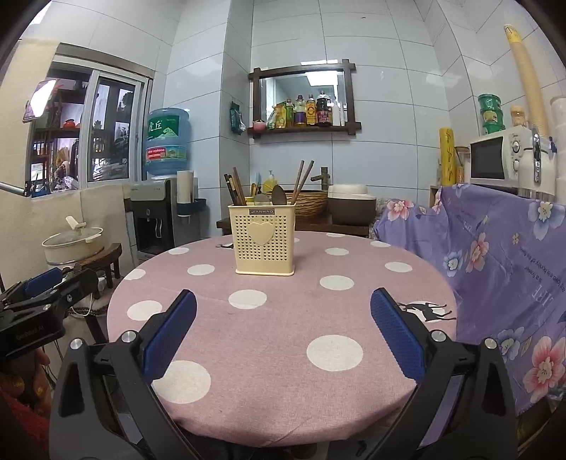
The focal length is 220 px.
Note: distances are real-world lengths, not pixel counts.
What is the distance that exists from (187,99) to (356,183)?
1245mm

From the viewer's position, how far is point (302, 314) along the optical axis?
1.064ft

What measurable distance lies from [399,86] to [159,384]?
1767 millimetres

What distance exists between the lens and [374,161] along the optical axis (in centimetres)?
129.4

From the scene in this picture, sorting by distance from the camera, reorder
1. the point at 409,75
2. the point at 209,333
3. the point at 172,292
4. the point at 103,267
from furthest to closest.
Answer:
the point at 409,75 → the point at 103,267 → the point at 172,292 → the point at 209,333

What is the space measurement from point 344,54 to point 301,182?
1392mm

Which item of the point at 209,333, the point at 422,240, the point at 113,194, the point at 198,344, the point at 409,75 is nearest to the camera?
the point at 198,344

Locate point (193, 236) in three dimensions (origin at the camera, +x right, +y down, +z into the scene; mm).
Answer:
(-531, 49, 1208)

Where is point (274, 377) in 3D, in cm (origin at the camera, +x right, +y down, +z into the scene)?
(-1.0, 16.4, 20.0)

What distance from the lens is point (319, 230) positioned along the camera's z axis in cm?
101.0

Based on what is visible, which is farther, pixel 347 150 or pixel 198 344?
pixel 347 150

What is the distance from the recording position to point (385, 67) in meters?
1.10

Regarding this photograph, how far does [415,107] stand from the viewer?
3.661ft

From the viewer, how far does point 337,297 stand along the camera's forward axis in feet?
1.22

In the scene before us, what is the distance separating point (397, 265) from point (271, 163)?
1190mm

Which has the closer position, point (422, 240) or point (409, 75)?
point (422, 240)

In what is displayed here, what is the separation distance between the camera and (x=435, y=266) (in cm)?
77.5

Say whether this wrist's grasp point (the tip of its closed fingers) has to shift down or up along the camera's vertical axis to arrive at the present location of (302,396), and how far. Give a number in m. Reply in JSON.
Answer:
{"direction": "down", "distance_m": 0.132}

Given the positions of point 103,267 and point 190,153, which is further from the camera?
point 190,153

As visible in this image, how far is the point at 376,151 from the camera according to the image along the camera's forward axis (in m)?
1.27

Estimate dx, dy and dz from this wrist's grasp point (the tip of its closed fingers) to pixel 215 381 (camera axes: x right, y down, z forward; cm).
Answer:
(-7.6, 13.1, 5.8)

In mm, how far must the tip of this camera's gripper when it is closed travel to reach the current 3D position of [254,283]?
321

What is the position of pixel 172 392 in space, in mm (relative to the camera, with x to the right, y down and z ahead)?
(-118, 175, 159)

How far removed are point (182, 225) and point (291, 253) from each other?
86.4 cm

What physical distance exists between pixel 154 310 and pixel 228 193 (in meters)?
1.02

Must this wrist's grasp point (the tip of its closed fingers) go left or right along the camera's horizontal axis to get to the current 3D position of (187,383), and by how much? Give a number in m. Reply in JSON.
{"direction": "left", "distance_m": 0.107}

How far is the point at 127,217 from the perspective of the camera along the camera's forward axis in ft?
3.42
